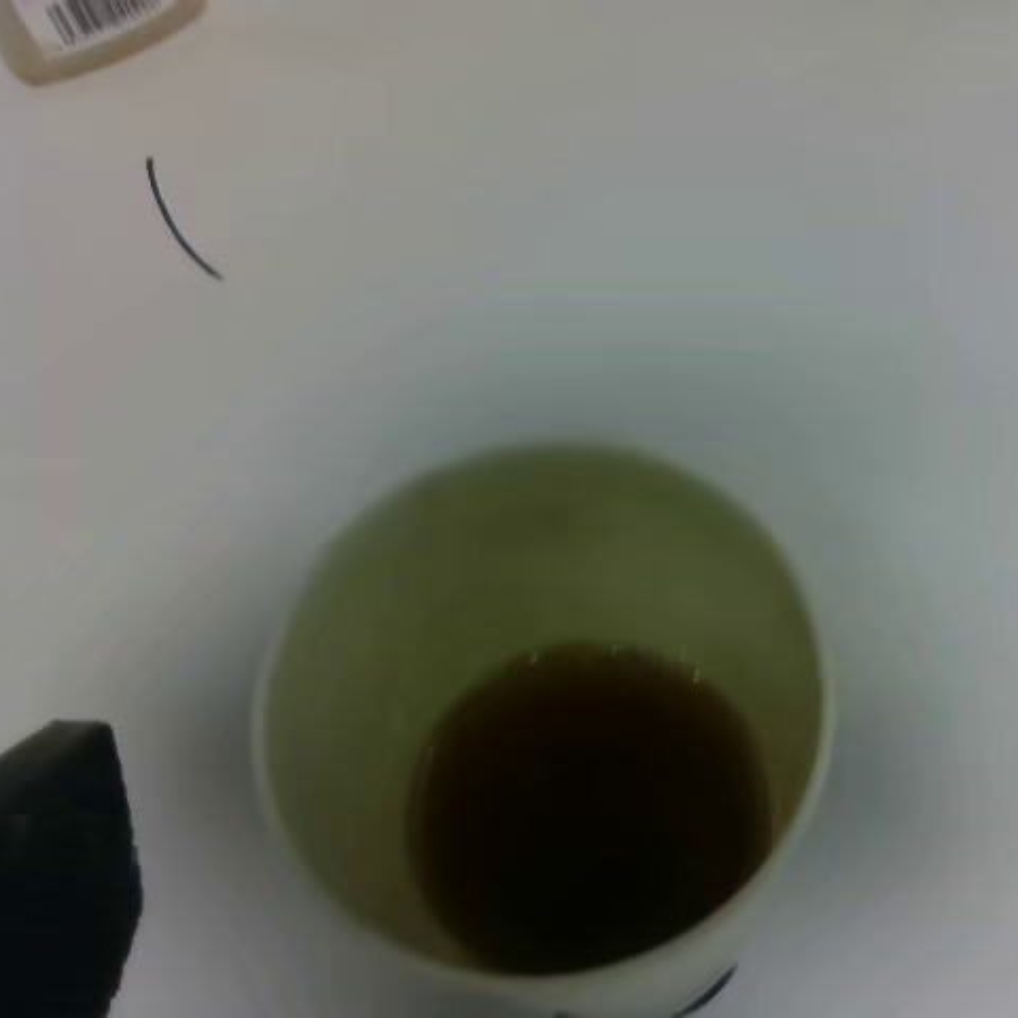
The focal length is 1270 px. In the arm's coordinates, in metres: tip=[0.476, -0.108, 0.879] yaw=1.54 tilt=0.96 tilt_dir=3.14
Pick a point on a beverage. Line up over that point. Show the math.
Beverage: at (590, 798)
Going straight down, the gripper lands: below the picture
Error right in the picture ≈ -0.016 m
Error up in the picture ≈ 0.046 m
Picture right, in the arm's axes = (cos(yaw), sin(yaw)) = (cos(1.54), sin(1.54)) = (0.031, 1.000)
Picture up, in the arm's axes = (-sin(yaw), cos(yaw)) = (-1.000, 0.031)
Move = error right × picture right + error up × picture up = -0.016 × (0.031, 1.000) + 0.046 × (-1.000, 0.031) = (-0.046, -0.015) m
Target = tip + move = (0.476, -0.108) + (-0.046, -0.015) = (0.430, -0.123) m
Distance to move = √((-0.046)² + (-0.015)²) = 0.048 m
Lined up before moving (within 0.02 m)? 0.048 ≥ 0.02, so no
